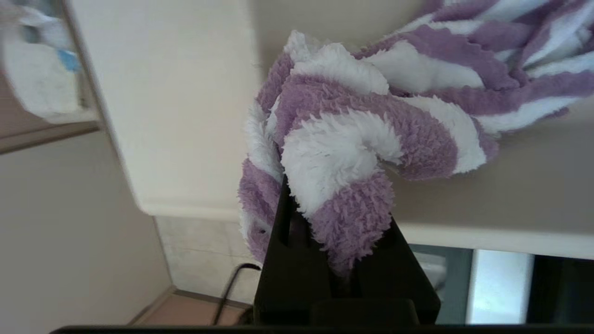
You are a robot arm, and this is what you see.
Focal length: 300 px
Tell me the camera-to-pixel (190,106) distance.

28.4 centimeters.

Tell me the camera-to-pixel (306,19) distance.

24.5 centimeters.

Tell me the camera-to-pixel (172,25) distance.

26.3 centimeters.

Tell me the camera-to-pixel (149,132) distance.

31.2 centimeters.

